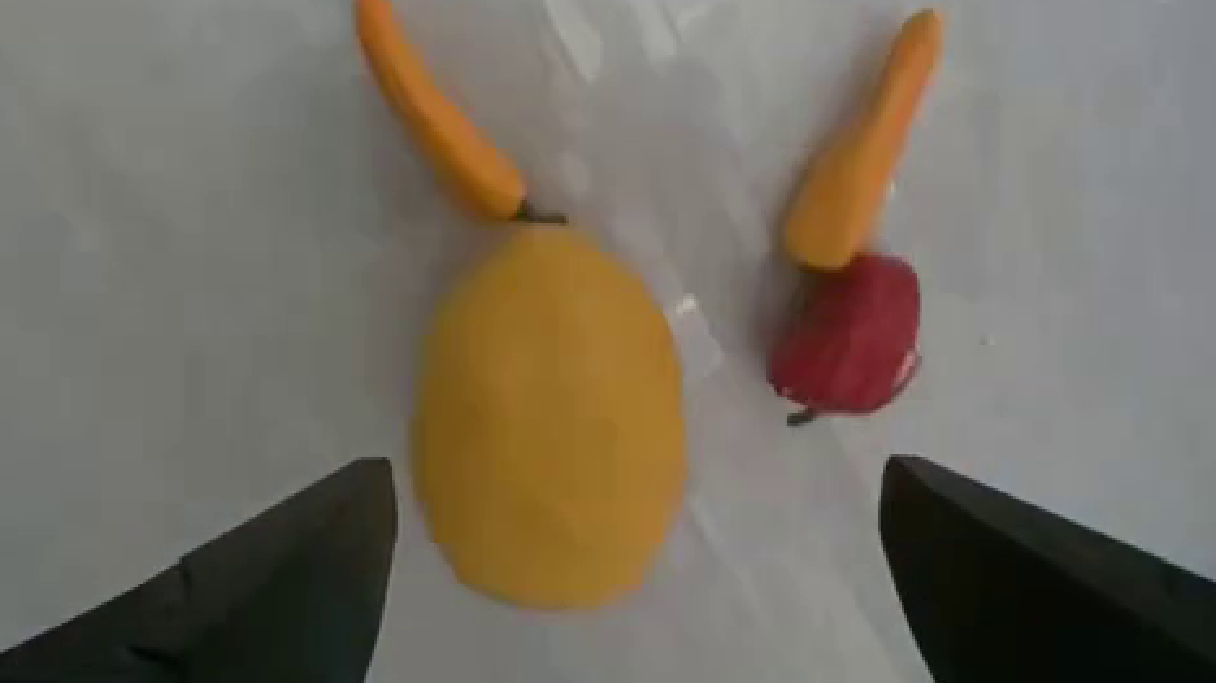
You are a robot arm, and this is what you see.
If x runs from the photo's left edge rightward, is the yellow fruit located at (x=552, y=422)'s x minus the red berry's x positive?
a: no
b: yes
a
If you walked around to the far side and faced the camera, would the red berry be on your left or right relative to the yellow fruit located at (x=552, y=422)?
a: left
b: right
a
